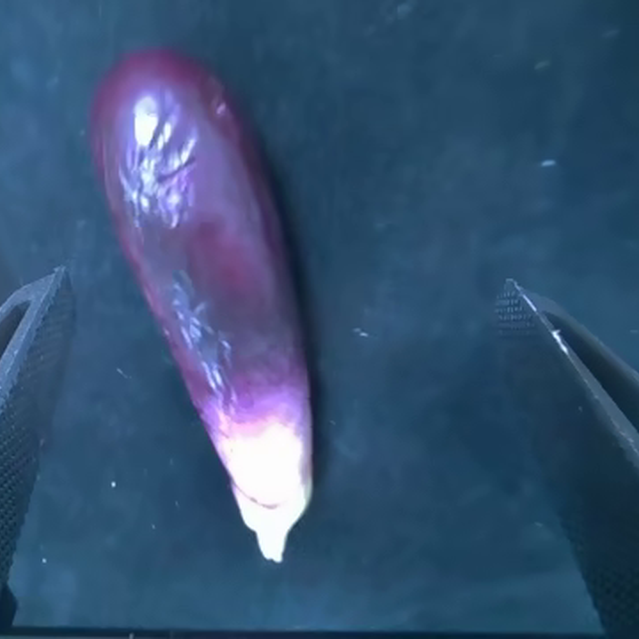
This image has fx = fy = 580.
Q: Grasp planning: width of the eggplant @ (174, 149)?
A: A grasp on the eggplant @ (174, 149) requires a jaw opening of about 0.038 m.
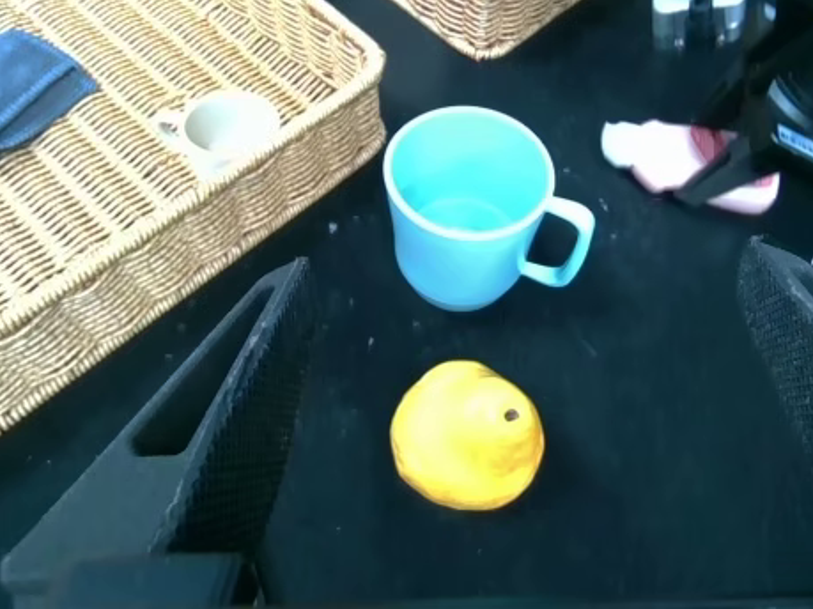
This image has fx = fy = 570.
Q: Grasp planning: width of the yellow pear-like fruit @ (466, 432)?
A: A grasp on the yellow pear-like fruit @ (466, 432) requires a jaw opening of about 0.069 m.
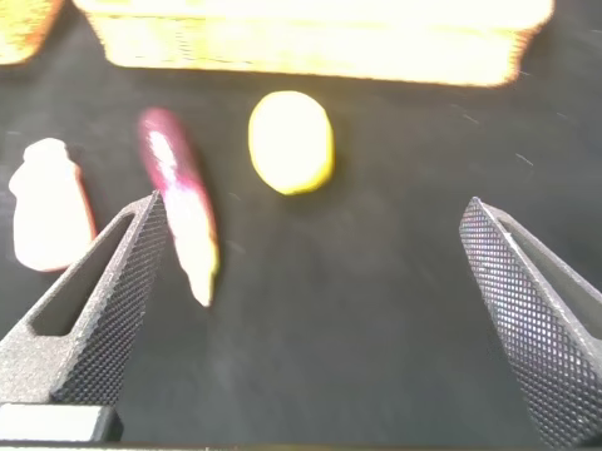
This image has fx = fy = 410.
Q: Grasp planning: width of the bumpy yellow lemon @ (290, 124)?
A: A grasp on the bumpy yellow lemon @ (290, 124) requires a jaw opening of about 0.064 m.
